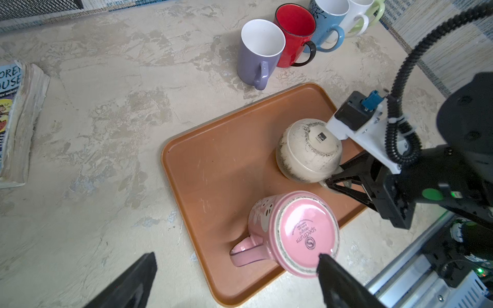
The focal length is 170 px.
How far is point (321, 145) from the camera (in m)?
0.260
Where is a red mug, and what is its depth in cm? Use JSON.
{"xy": [295, 19], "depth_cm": 38.8}
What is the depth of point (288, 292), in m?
0.276
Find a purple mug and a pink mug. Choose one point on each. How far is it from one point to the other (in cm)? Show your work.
Purple mug: at (262, 43), depth ≈ 36.7 cm
Pink mug: at (293, 228), depth ≈ 19.4 cm
Gap across the image ≈ 29.4 cm
Depth gap = 36.7 - 19.4 = 17.3 cm
Distance = √(gap across the image² + depth gap²) = √(29.4² + 17.3²) = 34.1 cm
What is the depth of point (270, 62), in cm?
32.3
